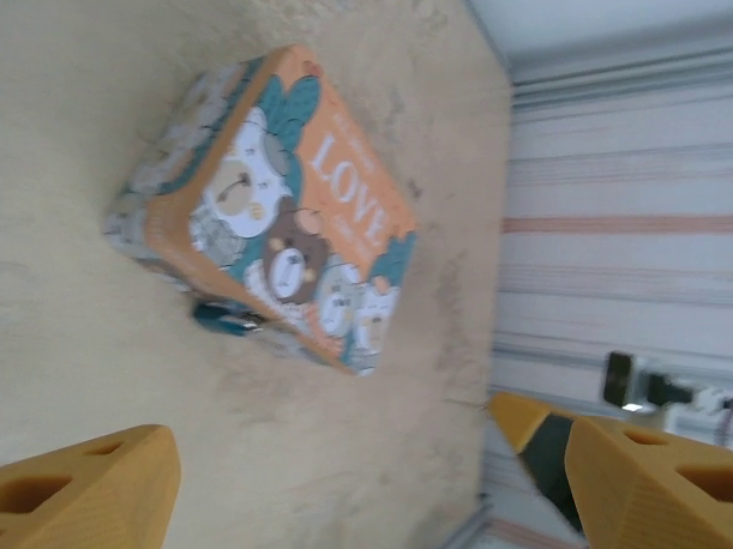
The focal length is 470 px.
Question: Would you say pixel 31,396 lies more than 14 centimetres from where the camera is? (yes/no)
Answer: yes

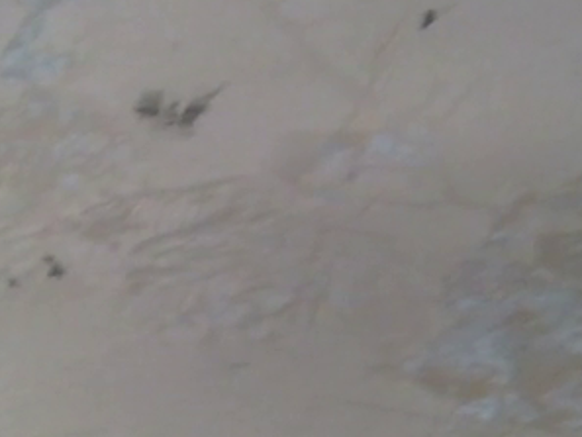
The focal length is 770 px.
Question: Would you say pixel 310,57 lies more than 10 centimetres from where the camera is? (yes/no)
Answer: yes

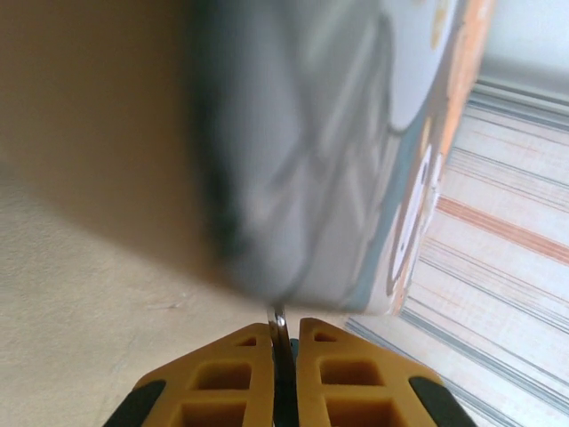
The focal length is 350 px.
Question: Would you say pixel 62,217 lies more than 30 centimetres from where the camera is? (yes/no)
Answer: no

